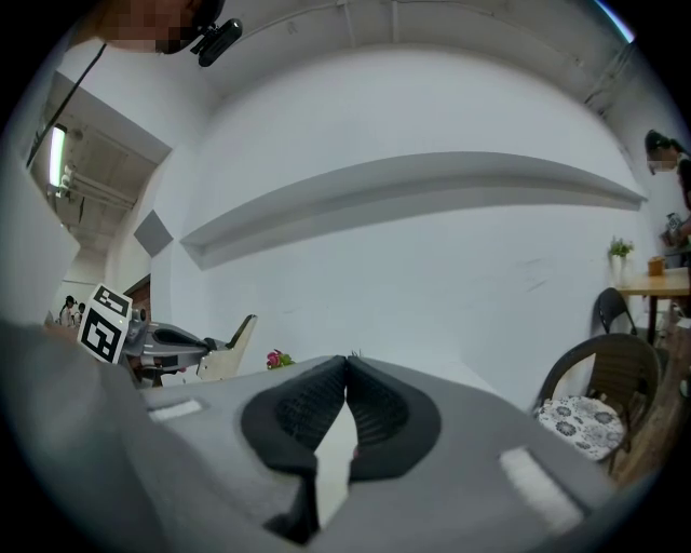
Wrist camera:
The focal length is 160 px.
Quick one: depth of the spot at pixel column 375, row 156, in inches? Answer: approx. 18.6 in
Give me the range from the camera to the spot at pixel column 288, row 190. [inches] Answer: approx. 21.6 in
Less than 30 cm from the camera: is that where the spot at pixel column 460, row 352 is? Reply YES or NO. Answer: NO
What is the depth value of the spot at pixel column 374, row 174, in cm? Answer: approx. 54.0 cm
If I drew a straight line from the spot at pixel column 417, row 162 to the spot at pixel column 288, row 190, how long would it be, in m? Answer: approx. 0.480 m
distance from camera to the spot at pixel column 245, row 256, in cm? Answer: approx. 71.8 cm
